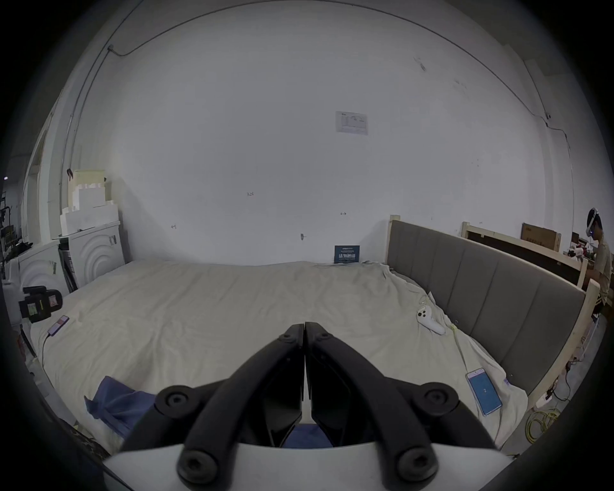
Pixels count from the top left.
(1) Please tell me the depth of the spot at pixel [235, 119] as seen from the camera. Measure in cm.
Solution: 97.8 cm
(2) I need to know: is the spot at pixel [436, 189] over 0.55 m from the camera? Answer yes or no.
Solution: yes
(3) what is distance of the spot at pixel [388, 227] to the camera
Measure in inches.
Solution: 45.6 in
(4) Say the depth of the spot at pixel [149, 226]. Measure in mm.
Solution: 1121 mm
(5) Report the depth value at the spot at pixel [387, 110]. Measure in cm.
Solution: 100.6 cm
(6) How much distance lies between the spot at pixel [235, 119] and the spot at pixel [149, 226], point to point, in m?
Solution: 1.085 m
